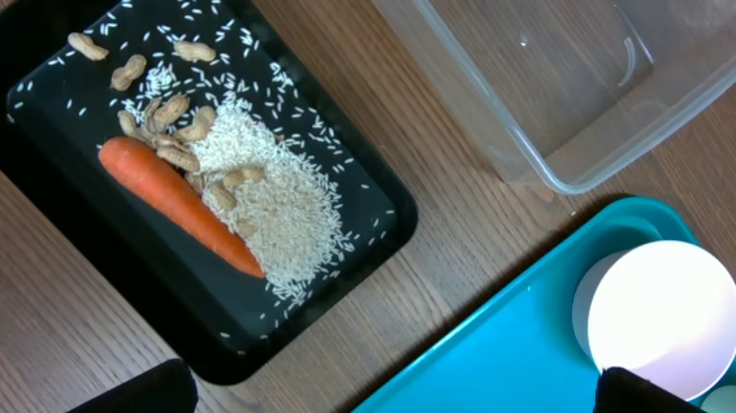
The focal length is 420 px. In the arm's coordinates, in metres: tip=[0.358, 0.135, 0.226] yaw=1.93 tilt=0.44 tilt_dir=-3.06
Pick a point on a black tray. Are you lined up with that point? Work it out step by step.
Black tray: at (57, 143)
Spot straight below the gripper: (356, 268)
Offset right in the image ~ -0.211 m
Offset up in the image ~ 0.089 m
Image right, in the arm's axes = (cos(yaw), sin(yaw)) = (cos(1.93), sin(1.93)) = (-0.352, 0.936)
Image up, in the arm's axes = (-sin(yaw), cos(yaw)) = (-0.936, -0.352)
Move = offset right * image right + offset up * image up = -0.211 * (-0.352, 0.936) + 0.089 * (-0.936, -0.352) = (-0.009, -0.229) m
Goal = tip + move = (0.358, 0.135) + (-0.009, -0.229) = (0.349, -0.094) m
Distance to move = sqrt((-0.009)**2 + (-0.229)**2) = 0.229 m
Lined up (within 0.02 m)? 0.229 >= 0.02, so no
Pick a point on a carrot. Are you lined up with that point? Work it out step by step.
Carrot: at (176, 201)
Spot straight below the gripper: (356, 268)
Offset right in the image ~ -0.123 m
Offset up in the image ~ 0.047 m
Image right, in the arm's axes = (cos(yaw), sin(yaw)) = (cos(1.93), sin(1.93)) = (-0.352, 0.936)
Image up, in the arm's axes = (-sin(yaw), cos(yaw)) = (-0.936, -0.352)
Move = offset right * image right + offset up * image up = -0.123 * (-0.352, 0.936) + 0.047 * (-0.936, -0.352) = (-0.001, -0.132) m
Goal = tip + move = (0.358, 0.135) + (-0.001, -0.132) = (0.357, 0.003) m
Distance to move = sqrt((-0.001)**2 + (-0.132)**2) = 0.132 m
Lined up (within 0.02 m)? 0.132 >= 0.02, so no
